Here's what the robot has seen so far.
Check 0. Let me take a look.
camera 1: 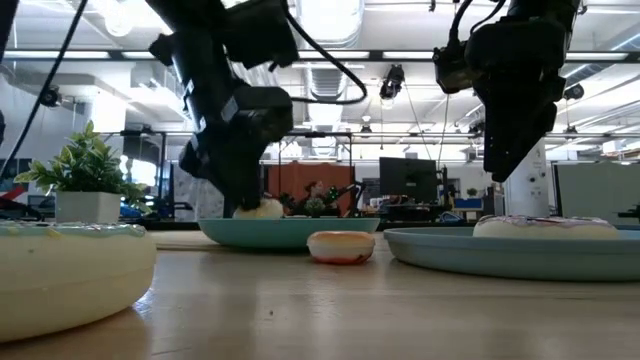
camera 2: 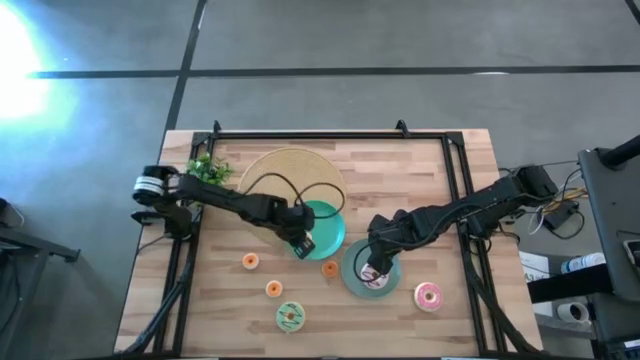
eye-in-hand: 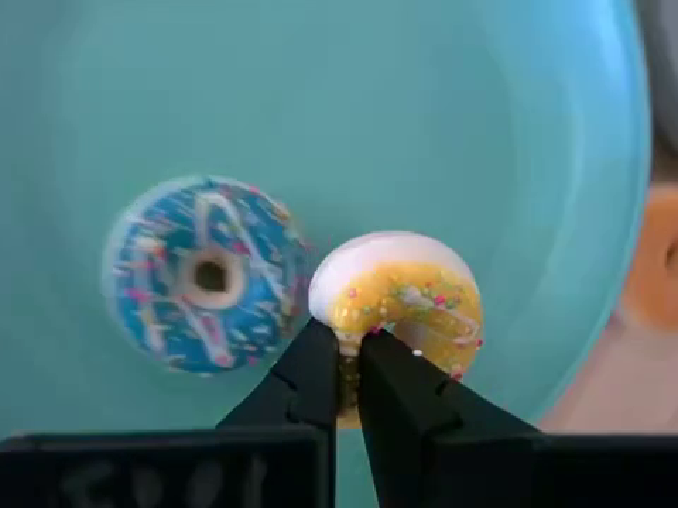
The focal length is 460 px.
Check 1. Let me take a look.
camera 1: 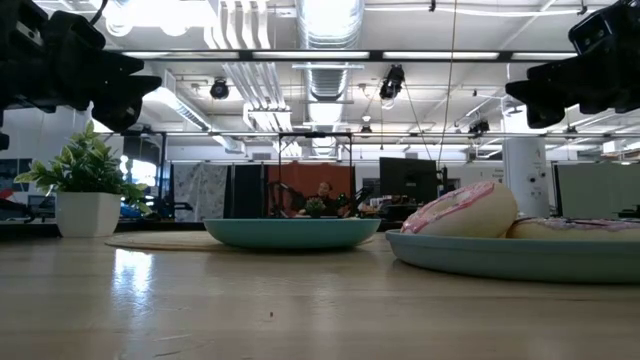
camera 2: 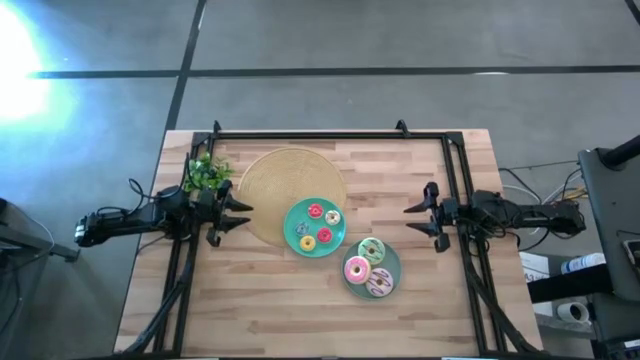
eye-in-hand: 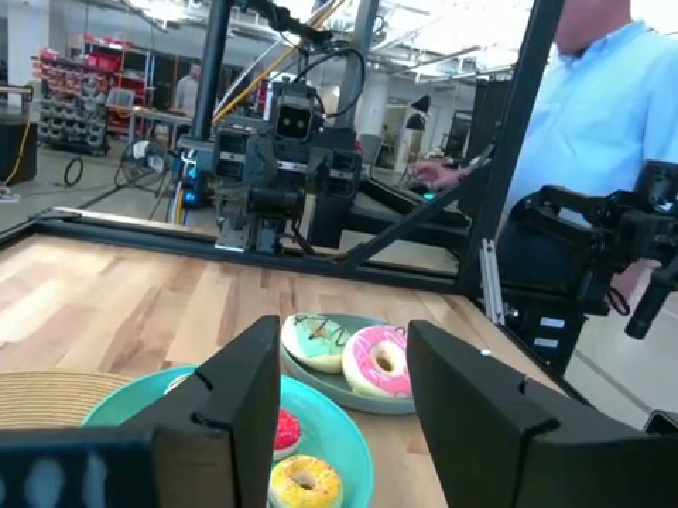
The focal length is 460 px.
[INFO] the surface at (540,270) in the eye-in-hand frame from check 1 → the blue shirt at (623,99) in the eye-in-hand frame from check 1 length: 30.6 cm
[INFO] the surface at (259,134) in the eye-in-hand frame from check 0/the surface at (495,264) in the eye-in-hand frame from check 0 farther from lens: the surface at (495,264) in the eye-in-hand frame from check 0
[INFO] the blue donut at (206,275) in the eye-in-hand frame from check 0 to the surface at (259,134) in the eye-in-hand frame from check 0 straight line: 4.2 cm
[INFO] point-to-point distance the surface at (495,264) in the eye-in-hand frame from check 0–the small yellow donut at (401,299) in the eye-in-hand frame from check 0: 5.3 cm
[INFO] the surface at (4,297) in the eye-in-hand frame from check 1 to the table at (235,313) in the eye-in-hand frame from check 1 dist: 22.1 cm
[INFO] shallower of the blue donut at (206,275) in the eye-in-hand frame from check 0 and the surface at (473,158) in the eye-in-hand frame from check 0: the blue donut at (206,275) in the eye-in-hand frame from check 0
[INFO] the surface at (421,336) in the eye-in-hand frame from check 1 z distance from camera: 9.8 cm
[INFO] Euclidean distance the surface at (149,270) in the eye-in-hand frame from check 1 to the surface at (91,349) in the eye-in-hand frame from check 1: 17.4 cm
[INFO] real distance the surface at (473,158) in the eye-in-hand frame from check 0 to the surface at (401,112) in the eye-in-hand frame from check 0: 2.7 cm
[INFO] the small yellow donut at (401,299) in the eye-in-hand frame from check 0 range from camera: 10.5 cm
